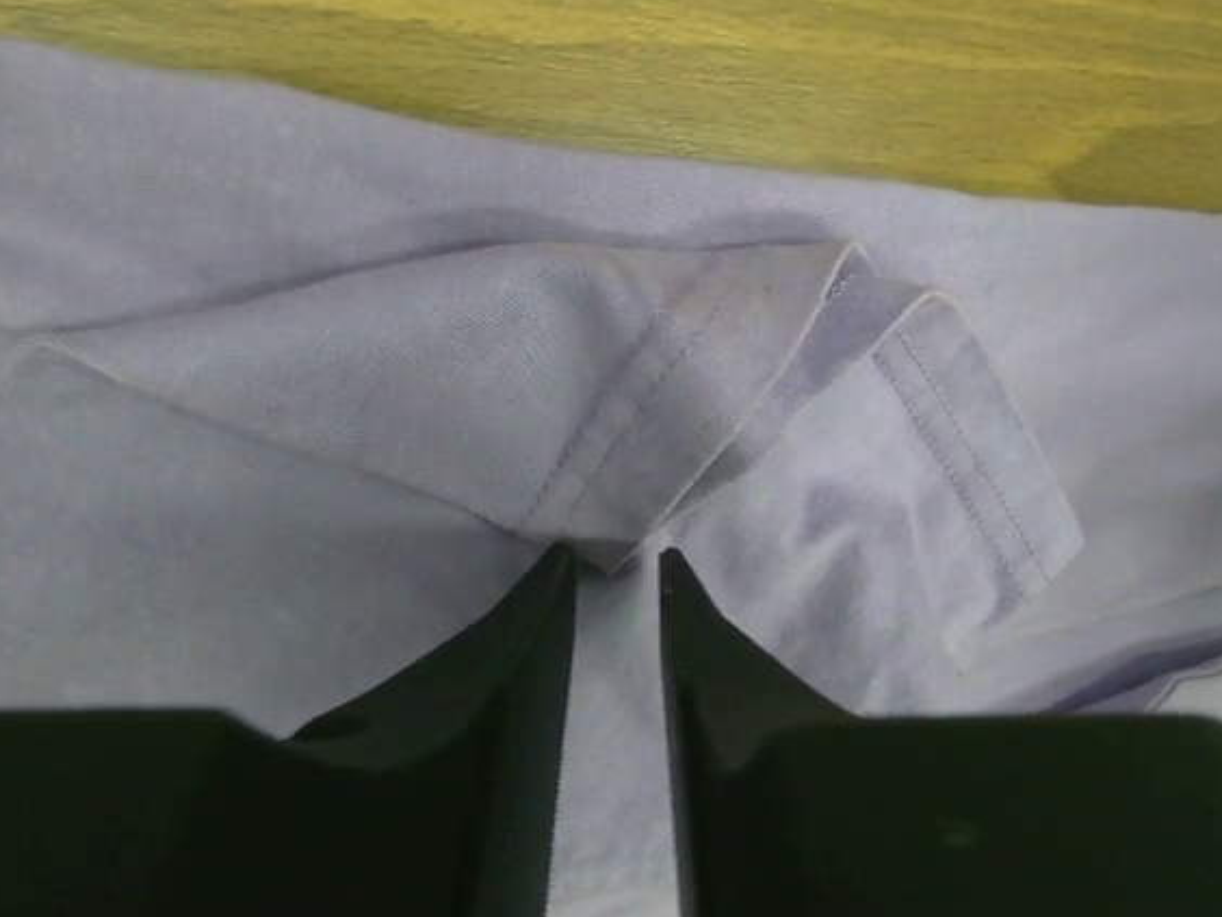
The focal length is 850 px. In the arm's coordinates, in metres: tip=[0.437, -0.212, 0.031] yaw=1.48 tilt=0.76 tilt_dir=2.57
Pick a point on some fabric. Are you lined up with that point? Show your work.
Fabric: at (297, 358)
Going straight down, the gripper lands at: (614, 555)
Offset right in the picture ≈ -0.049 m
Offset up in the picture ≈ 0.037 m
Picture right, in the arm's axes = (cos(yaw), sin(yaw)) = (cos(1.48), sin(1.48)) = (0.091, 0.996)
Picture up, in the arm's axes = (-sin(yaw), cos(yaw)) = (-0.996, 0.091)
Move = offset right × picture right + offset up × picture up = -0.049 × (0.091, 0.996) + 0.037 × (-0.996, 0.091) = (-0.041, -0.045) m
New position = tip + move = (0.437, -0.212) + (-0.041, -0.045) = (0.396, -0.257) m
Length of the move = √((-0.041)² + (-0.045)²) = 0.061 m
Lined up (within 0.02 m)? 0.061 ≥ 0.02, so no
